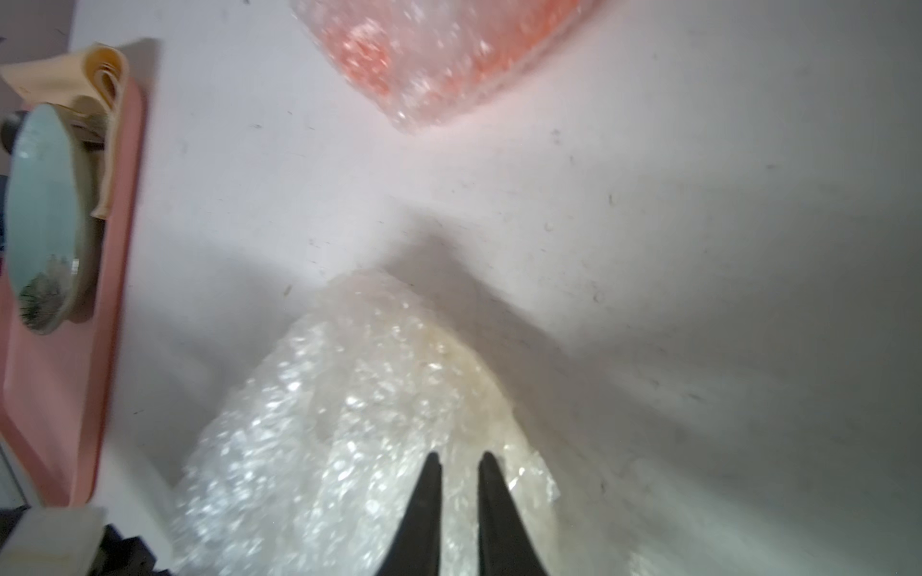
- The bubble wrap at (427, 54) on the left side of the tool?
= Yes.
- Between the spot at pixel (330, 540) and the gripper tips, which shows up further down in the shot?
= The spot at pixel (330, 540).
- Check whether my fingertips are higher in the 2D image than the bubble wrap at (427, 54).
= No.
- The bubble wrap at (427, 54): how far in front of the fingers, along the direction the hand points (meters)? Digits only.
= 0.072
